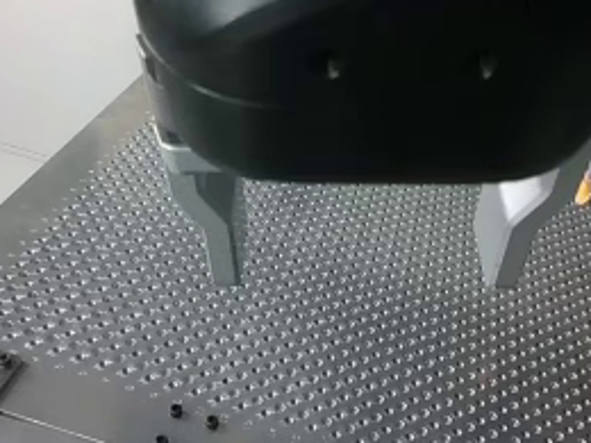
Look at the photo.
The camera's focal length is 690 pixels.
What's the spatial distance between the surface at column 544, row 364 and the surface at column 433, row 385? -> 12.8 cm.
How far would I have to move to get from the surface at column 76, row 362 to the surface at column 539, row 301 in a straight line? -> 48.0 cm.
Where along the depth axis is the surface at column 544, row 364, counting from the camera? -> 66.8 cm.
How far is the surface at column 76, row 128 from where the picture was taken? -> 187.5 cm.
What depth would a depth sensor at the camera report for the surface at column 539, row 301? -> 74.6 cm.
